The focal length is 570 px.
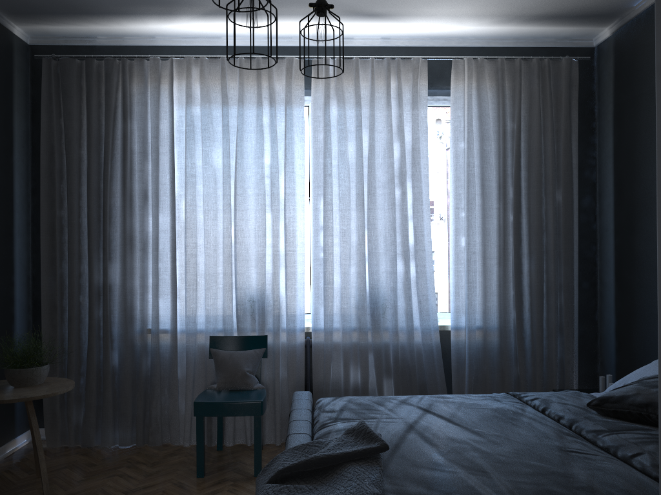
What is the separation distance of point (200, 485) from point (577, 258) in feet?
9.90

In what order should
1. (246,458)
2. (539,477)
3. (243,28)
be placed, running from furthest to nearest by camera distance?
1. (246,458)
2. (243,28)
3. (539,477)

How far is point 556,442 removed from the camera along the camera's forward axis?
223cm

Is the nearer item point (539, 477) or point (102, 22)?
point (539, 477)

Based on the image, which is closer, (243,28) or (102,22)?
(243,28)

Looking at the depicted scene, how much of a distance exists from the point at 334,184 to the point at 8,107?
7.63ft

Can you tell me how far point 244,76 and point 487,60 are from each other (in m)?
1.77

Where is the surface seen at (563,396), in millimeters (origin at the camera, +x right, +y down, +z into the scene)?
(1190, 714, 2928)

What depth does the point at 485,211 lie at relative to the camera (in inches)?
162

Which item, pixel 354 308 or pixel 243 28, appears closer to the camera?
pixel 243 28

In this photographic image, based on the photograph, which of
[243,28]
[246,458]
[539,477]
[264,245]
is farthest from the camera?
[264,245]

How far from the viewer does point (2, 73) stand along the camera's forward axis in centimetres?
390

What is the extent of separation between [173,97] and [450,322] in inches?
102

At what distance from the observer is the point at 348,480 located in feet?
5.80

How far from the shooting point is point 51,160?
406 centimetres

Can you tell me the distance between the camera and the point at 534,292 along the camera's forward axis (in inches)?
163

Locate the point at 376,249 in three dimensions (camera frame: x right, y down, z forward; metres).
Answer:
(0.33, -0.05, 4.09)

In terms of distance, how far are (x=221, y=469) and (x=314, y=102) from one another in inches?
101

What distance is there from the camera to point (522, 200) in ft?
13.6

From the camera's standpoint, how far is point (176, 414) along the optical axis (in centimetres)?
407

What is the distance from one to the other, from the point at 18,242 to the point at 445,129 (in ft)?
10.9

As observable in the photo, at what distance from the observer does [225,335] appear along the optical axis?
4059 millimetres

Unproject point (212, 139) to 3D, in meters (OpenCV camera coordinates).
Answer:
(-0.84, -0.84, 4.08)
